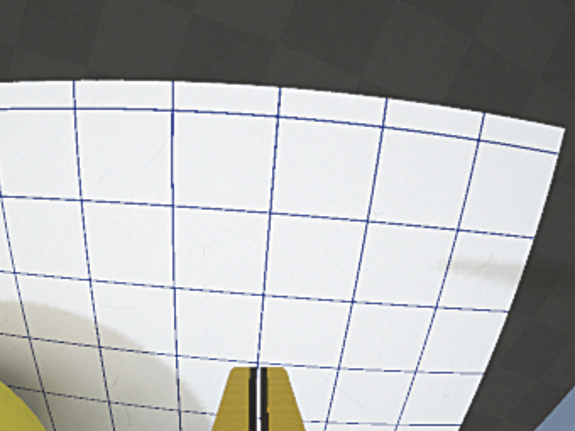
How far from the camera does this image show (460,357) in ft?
0.62

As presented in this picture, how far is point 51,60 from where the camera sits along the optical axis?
0.460 feet

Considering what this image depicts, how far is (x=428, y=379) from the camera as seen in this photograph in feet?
0.63

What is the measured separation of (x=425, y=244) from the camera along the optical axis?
16.7cm

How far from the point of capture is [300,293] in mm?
175

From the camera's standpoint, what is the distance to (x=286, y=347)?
186 millimetres

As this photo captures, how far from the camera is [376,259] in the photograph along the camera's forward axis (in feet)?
0.56

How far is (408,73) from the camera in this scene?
14.4cm

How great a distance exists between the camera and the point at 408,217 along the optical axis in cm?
16.3
